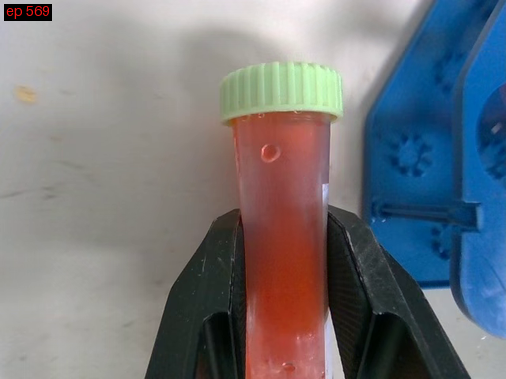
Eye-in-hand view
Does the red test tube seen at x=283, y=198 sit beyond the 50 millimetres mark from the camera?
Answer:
Yes.
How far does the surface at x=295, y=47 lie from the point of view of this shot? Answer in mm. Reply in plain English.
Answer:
The estimated depth of the surface at x=295, y=47 from the camera is 116 millimetres.
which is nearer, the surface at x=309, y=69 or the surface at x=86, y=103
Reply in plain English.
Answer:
Looking at the surface at x=309, y=69 and the surface at x=86, y=103, the camera sits closer to the surface at x=309, y=69.
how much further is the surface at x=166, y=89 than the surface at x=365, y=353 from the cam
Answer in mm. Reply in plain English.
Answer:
Relative to the surface at x=365, y=353, the surface at x=166, y=89 is further back by 42 millimetres.
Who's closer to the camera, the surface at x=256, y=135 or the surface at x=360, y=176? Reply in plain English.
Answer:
Of the surface at x=360, y=176 and the surface at x=256, y=135, the one nearer the lens is the surface at x=256, y=135.
